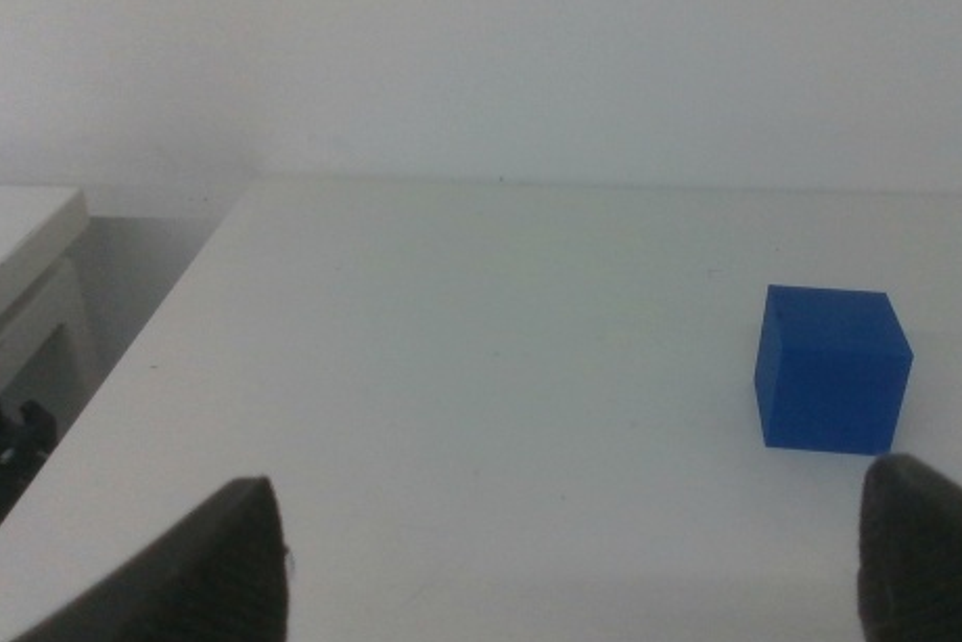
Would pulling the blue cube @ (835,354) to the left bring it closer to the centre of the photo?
yes
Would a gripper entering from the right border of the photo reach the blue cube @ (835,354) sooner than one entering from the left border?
yes
